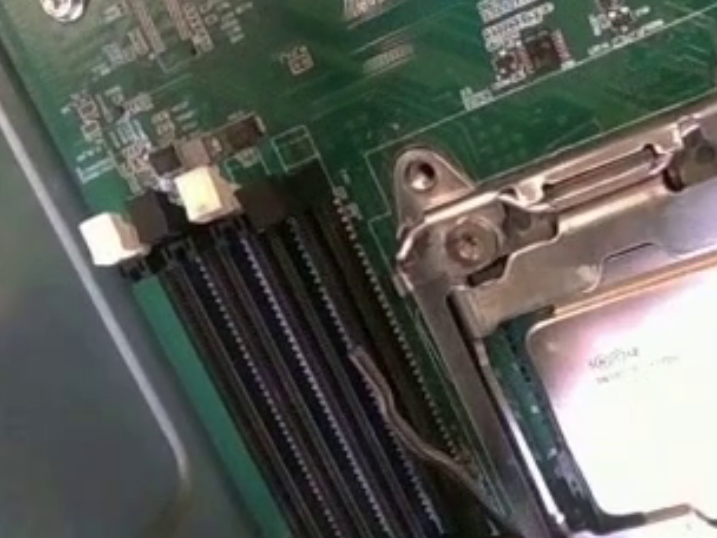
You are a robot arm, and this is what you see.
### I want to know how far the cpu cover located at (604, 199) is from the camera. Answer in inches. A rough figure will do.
About 6 in.

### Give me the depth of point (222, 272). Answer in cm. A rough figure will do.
It's roughly 17 cm from the lens.

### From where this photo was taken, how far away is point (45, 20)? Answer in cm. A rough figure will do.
I'd say 17 cm.

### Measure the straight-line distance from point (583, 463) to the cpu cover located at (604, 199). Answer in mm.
Around 45 mm.

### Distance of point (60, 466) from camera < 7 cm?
no

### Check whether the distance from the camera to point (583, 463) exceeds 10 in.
no

